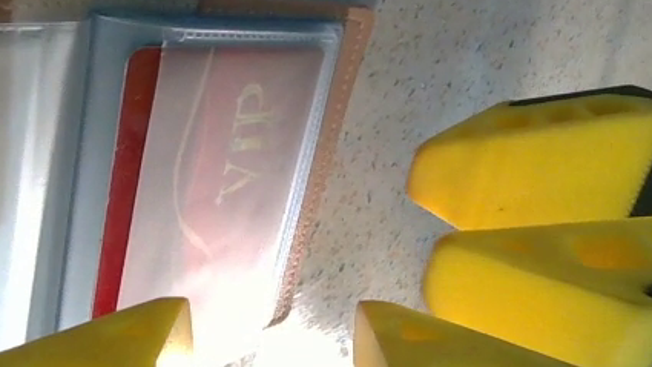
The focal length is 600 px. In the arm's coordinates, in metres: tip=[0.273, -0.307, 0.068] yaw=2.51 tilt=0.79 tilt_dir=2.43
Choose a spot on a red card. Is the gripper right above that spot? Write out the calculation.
Red card: pixel (233, 181)
Going straight down, the gripper lands at: (127, 210)
Gap right in the picture: about 0.028 m
Gap up in the picture: about -0.008 m (measured parallel to the ground, though from here the point appears above the landing spot)
Picture right, in the arm's axes = (cos(yaw), sin(yaw)) = (cos(2.51), sin(2.51)) = (-0.807, 0.590)
Picture up, in the arm's axes = (-sin(yaw), cos(yaw)) = (-0.590, -0.807)
Move = gap right * picture right + gap up * picture up = 0.028 * (-0.807, 0.590) + (-0.008) * (-0.590, -0.807) = (-0.018, 0.023) m
Goal = tip + move = (0.273, -0.307) + (-0.018, 0.023) = (0.255, -0.284) m
Distance to move = sqrt((-0.018)^2 + 0.023^2) = 0.029 m
Lined up (within 0.02 m)? 0.029 >= 0.02, so no
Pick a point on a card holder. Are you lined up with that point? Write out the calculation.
Card holder: pixel (332, 128)
Going straight down, the gripper lands at: (127, 210)
Gap right in the picture: about 0.069 m
Gap up in the picture: about -0.014 m (measured parallel to the ground, though from here the point appears above the landing spot)
Picture right, in the arm's axes = (cos(yaw), sin(yaw)) = (cos(2.51), sin(2.51)) = (-0.807, 0.590)
Picture up, in the arm's axes = (-sin(yaw), cos(yaw)) = (-0.590, -0.807)
Move = gap right * picture right + gap up * picture up = 0.069 * (-0.807, 0.590) + (-0.014) * (-0.590, -0.807) = (-0.047, 0.052) m
Goal = tip + move = (0.273, -0.307) + (-0.047, 0.052) = (0.226, -0.255) m
Distance to move = sqrt((-0.047)^2 + 0.052^2) = 0.070 m
Lined up (within 0.02 m)? 0.070 >= 0.02, so no
